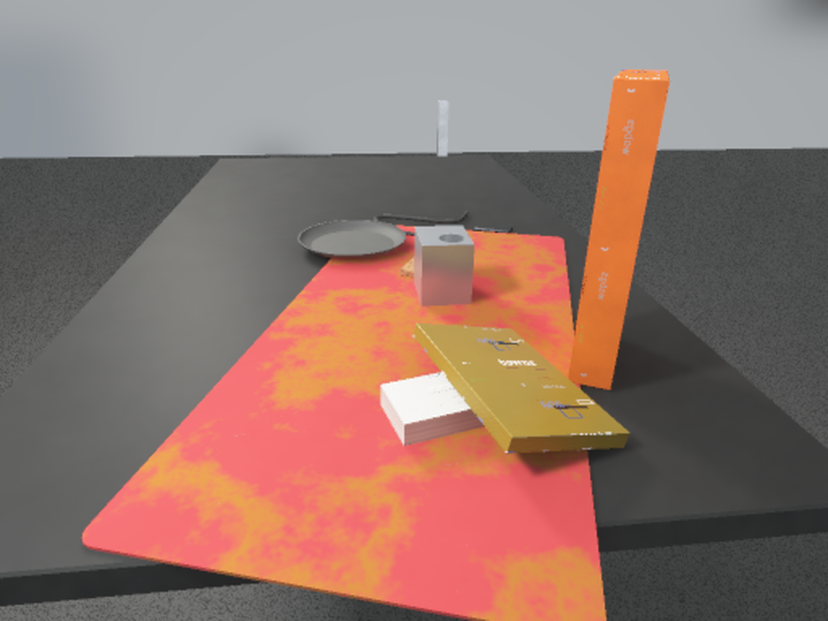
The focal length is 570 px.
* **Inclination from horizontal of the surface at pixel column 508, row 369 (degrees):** 14°
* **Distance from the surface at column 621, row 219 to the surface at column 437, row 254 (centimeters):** 22.6 centimetres
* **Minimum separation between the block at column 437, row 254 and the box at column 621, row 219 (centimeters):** 12.3 centimetres
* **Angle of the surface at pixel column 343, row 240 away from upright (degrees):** 90°
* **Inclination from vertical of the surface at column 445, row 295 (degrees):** 0°
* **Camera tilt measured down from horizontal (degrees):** 26°
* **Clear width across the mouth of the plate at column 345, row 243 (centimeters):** 14.7 centimetres
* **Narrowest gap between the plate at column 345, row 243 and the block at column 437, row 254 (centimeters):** 7.8 centimetres
